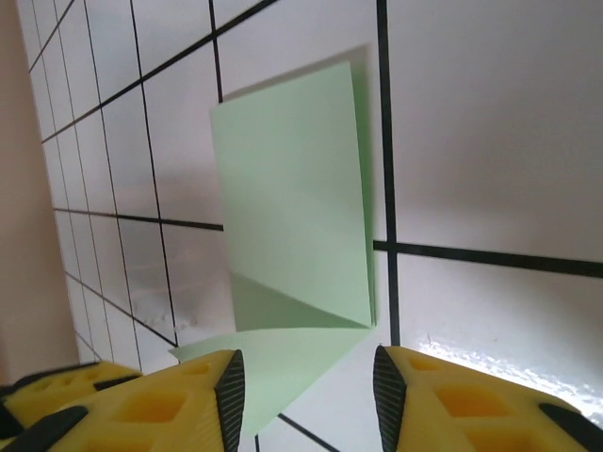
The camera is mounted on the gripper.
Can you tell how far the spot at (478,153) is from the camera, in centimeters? 10.4 cm
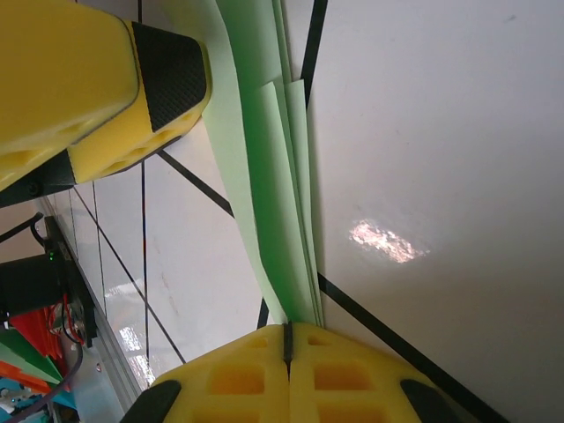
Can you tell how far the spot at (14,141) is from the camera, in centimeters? 5.7 cm
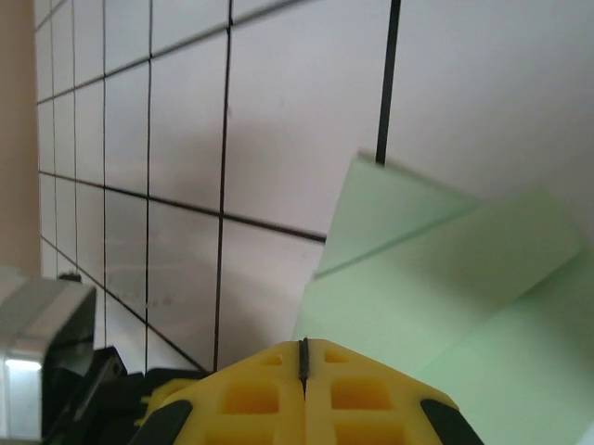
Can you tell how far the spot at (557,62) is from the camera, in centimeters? 9.3 cm
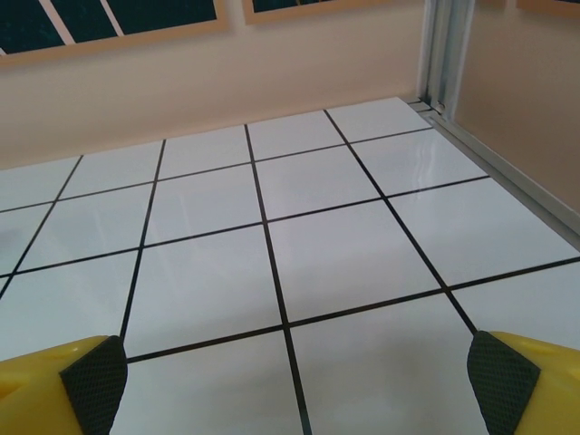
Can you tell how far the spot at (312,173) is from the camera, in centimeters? 34.1 cm
